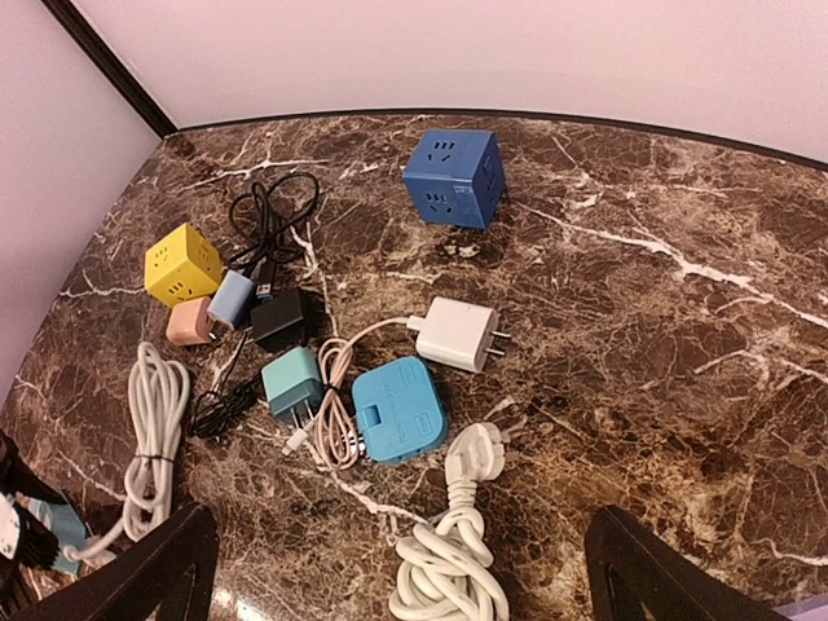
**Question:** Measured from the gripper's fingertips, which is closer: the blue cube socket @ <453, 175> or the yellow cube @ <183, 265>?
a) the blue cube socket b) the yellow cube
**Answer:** a

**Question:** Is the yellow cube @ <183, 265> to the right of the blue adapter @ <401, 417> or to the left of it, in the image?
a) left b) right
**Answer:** a

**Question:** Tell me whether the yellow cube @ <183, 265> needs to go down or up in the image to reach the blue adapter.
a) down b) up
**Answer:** a

